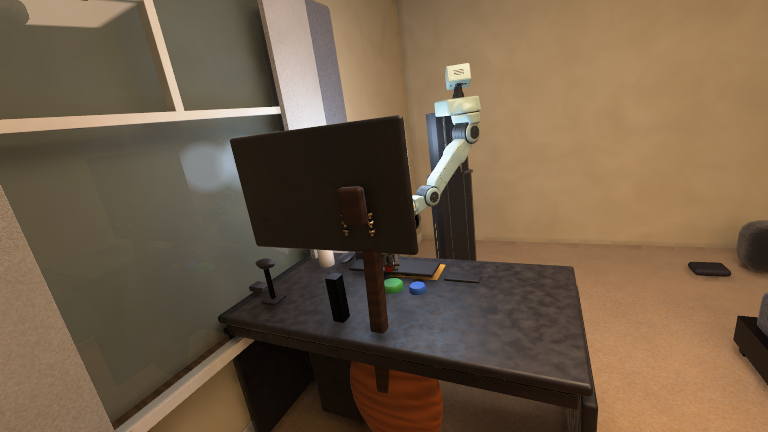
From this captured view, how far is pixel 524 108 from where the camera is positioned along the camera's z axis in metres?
3.293

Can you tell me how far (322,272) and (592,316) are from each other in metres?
1.896

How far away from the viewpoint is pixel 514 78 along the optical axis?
10.659 ft

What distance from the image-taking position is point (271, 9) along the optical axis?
168.0cm

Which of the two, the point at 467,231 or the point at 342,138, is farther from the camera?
the point at 467,231

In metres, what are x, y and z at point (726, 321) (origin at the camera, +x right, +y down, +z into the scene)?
(2.153, 0.663, 2.118)

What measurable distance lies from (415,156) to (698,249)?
9.170 ft

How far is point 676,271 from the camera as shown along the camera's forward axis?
2734 mm

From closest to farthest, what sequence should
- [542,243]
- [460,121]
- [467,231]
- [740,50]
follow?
[460,121], [467,231], [740,50], [542,243]

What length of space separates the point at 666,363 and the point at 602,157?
6.349 feet

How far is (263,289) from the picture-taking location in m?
1.621

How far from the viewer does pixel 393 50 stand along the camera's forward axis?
3409 millimetres

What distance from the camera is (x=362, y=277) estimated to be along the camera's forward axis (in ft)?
5.529

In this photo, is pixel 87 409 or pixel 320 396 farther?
pixel 320 396

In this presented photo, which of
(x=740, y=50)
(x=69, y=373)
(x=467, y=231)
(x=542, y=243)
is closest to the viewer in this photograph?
(x=69, y=373)

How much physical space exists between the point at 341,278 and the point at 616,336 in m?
1.893

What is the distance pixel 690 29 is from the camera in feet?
8.685

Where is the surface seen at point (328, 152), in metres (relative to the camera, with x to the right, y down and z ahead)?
(-0.185, -0.211, 1.120)

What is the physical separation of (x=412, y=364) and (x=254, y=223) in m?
0.816

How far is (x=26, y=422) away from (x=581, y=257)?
3.623 metres

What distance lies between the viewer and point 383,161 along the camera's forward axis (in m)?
1.047

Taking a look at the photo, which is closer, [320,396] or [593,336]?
[320,396]

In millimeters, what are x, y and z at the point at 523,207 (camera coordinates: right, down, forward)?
(1486, -91, 3588)
